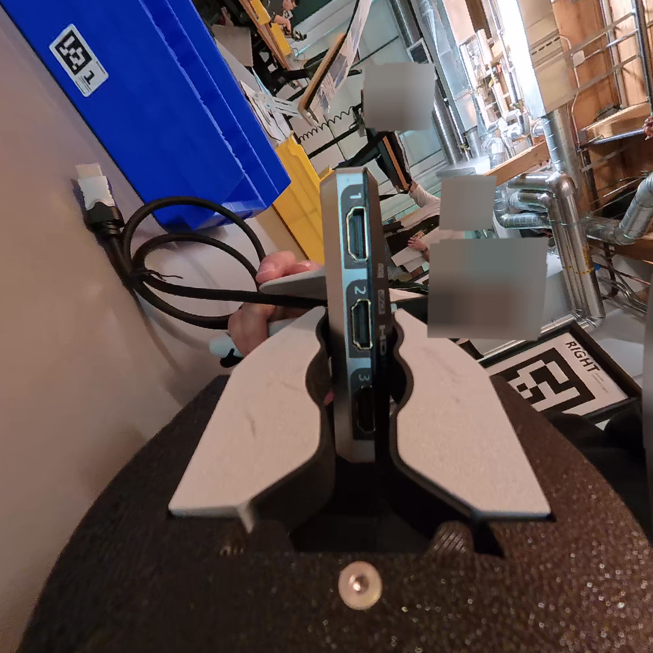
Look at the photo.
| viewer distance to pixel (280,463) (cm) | 7.0 |
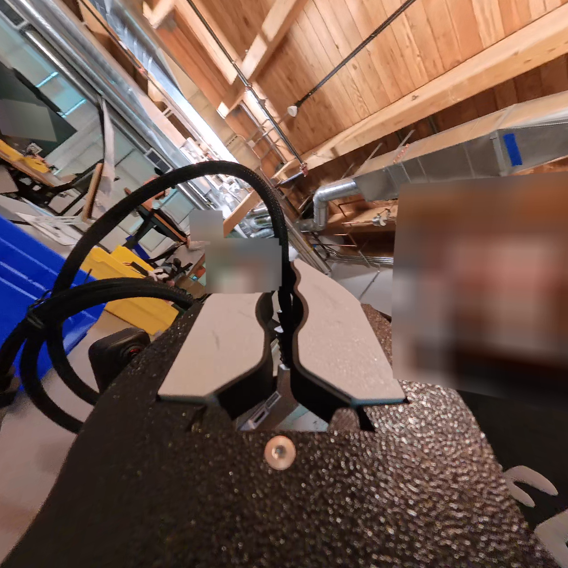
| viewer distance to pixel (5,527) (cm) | 16.3 |
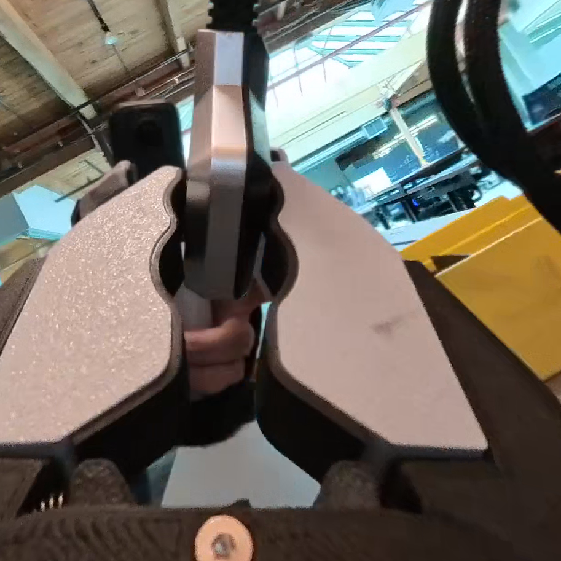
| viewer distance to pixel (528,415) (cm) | 7.5 |
